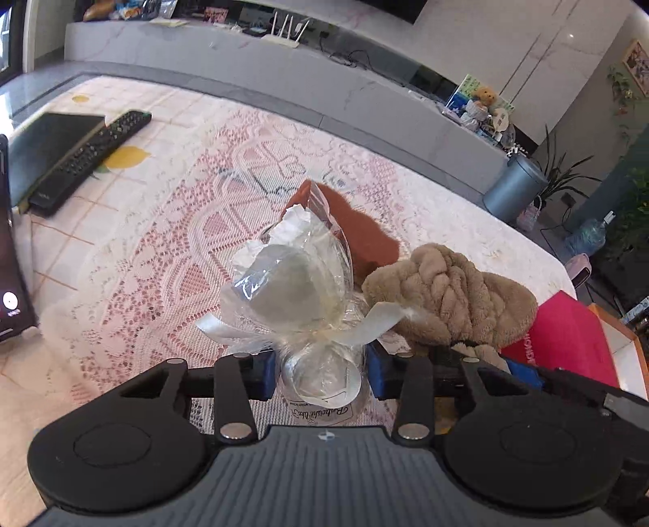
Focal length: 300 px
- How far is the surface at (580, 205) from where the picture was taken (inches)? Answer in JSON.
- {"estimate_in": 71.2}
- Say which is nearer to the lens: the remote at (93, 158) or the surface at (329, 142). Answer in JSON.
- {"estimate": "remote at (93, 158)"}
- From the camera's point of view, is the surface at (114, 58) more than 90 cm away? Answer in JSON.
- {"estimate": true}
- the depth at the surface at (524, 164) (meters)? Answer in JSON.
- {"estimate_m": 1.331}
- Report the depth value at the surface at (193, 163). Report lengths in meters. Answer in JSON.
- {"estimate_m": 0.327}
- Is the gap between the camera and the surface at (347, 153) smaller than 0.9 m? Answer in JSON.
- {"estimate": true}
